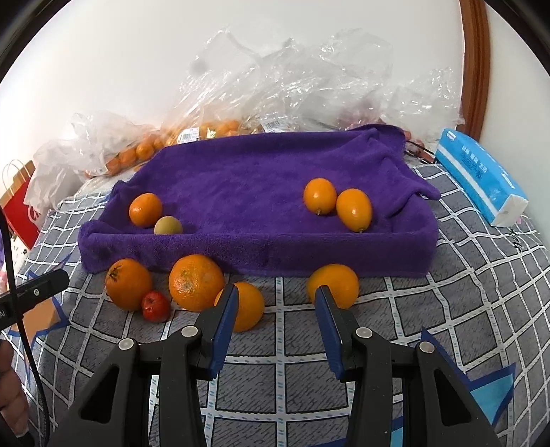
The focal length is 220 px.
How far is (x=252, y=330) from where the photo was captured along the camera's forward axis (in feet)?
0.434

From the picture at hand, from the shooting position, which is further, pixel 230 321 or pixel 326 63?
pixel 326 63

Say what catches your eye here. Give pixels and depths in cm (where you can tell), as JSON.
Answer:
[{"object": "purple towel-lined tray", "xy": [259, 249], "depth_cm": 15.0}, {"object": "pale yellow fruit", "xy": [167, 226], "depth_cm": 18.3}, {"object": "blue tissue pack", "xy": [481, 178]}, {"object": "small red fruit", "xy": [155, 306], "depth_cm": 13.3}, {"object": "red paper bag", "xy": [22, 210]}]

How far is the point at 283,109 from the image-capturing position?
0.314 metres

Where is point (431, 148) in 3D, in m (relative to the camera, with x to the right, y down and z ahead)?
(0.292, -0.146, 0.314)

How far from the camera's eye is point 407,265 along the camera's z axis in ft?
0.468

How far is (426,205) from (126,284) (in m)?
0.258

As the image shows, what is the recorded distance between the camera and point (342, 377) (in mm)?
60

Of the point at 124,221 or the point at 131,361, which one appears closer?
the point at 131,361

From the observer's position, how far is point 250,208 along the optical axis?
0.224 meters

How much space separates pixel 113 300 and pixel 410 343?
8.82 inches

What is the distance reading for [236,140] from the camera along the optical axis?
0.995 feet

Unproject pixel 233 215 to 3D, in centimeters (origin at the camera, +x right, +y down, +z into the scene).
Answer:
(-4.1, -0.8, 21.8)

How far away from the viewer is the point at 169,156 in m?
0.302

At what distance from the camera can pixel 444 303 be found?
122 millimetres

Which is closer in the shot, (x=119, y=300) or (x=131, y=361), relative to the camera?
(x=131, y=361)

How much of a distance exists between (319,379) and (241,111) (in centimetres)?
40.3

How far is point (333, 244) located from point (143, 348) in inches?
4.93
